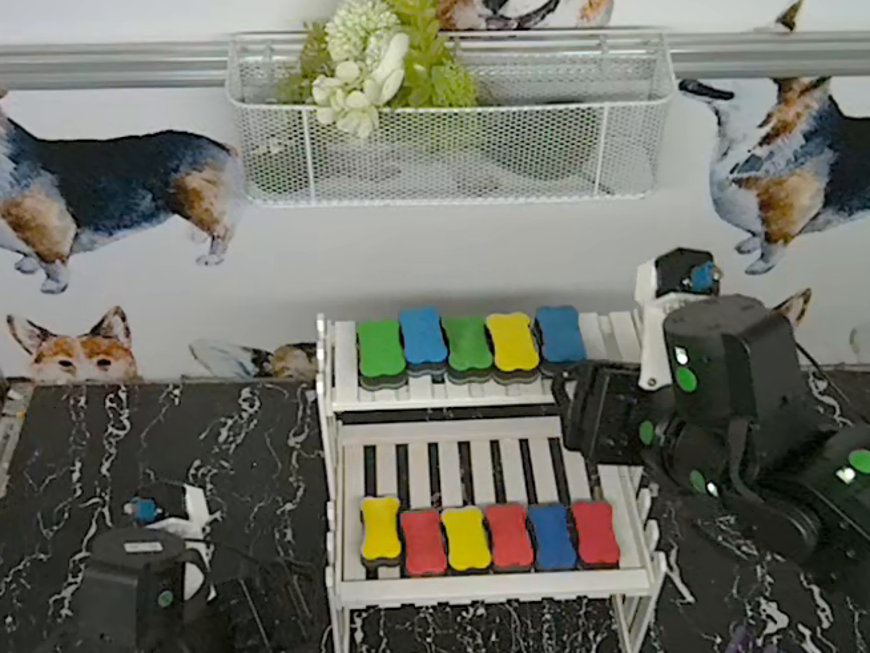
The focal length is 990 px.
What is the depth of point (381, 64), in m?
0.799
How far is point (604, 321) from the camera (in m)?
0.904
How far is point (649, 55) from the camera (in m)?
0.934
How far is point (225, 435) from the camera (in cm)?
119.4
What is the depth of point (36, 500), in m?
1.138
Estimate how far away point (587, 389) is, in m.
0.674
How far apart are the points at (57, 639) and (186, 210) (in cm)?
61.9
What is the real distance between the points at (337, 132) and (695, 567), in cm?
58.2
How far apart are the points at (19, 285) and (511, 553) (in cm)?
67.5
